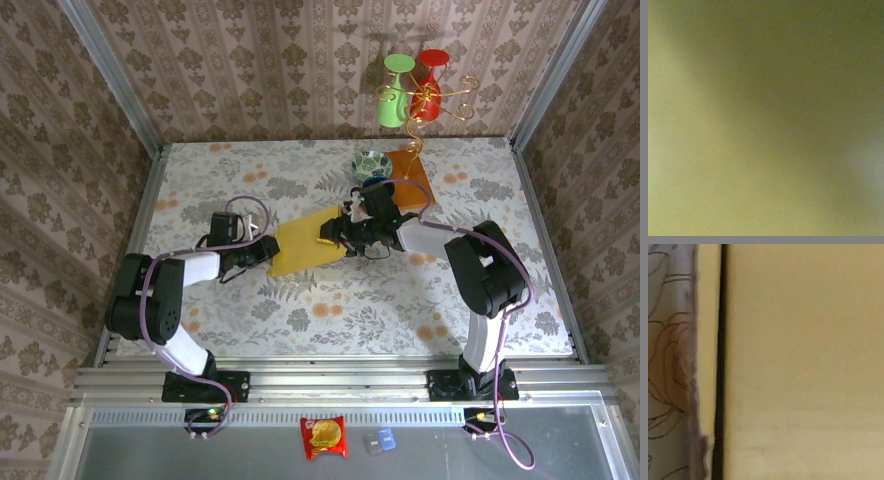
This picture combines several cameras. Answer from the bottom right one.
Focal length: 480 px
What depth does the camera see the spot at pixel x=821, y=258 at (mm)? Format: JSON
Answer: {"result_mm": 100}
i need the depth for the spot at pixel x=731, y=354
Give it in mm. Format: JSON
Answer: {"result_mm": 93}
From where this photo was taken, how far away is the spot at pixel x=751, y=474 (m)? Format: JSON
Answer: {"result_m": 0.091}
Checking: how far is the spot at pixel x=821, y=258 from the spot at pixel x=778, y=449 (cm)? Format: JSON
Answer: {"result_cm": 4.0}
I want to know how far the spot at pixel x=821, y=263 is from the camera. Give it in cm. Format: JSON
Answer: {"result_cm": 10.0}
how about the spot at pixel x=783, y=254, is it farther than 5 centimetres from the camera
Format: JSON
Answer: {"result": true}
